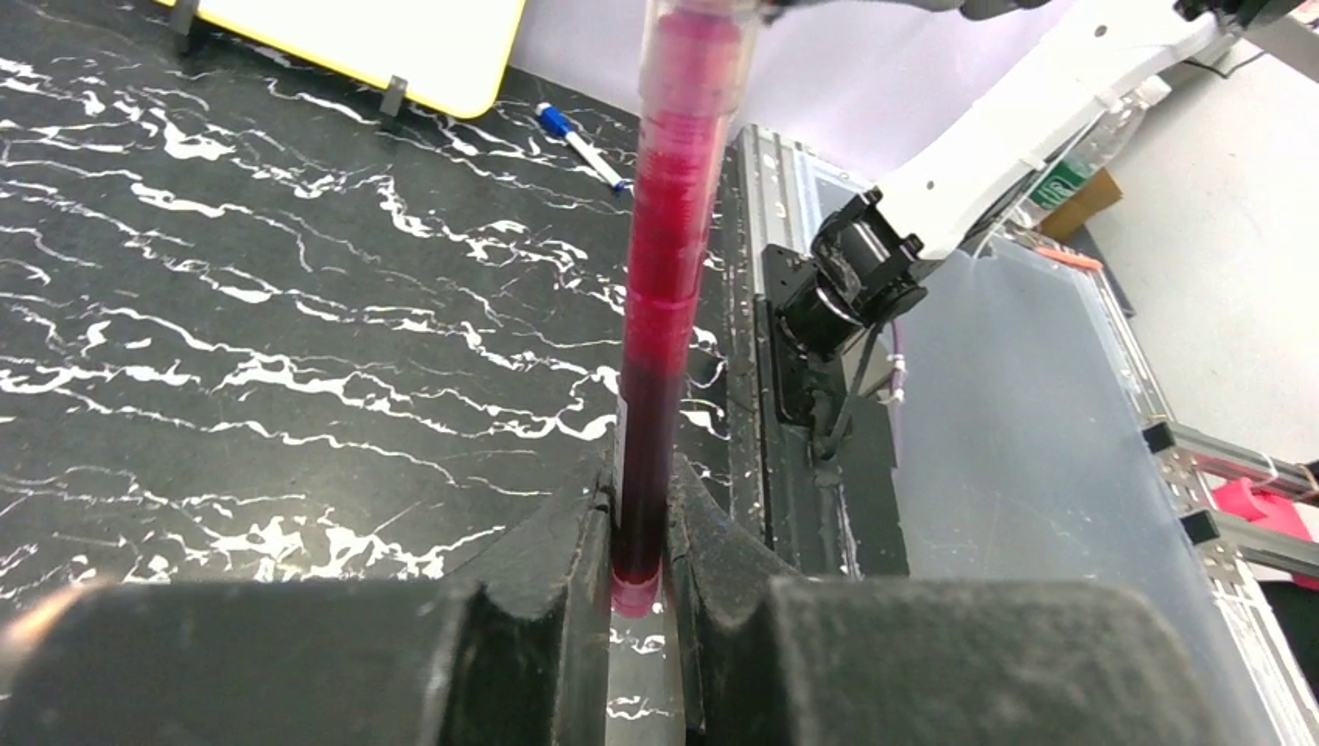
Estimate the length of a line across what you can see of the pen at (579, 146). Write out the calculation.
Actual size ~ 11.1 cm
Edge pixels: (538, 105), (622, 190)
Size in pixels = sqrt((622 - 538)**2 + (190 - 105)**2) = 120 px
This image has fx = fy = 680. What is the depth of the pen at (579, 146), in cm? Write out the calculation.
Distance from the camera = focal length * actual size / size in pixels = 680 * 11.1 / 120 = 62.9 cm
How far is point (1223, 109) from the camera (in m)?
2.354
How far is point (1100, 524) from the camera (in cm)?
64.1
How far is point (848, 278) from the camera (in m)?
0.504
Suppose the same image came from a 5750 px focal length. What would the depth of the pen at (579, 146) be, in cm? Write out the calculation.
Distance from the camera = focal length * actual size / size in pixels = 5750 * 11.1 / 120 = 531.9 cm
